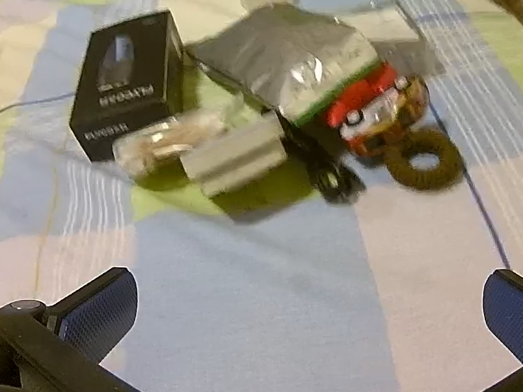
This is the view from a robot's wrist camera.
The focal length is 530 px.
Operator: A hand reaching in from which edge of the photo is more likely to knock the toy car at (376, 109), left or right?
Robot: right
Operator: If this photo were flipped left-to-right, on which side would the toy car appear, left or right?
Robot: left
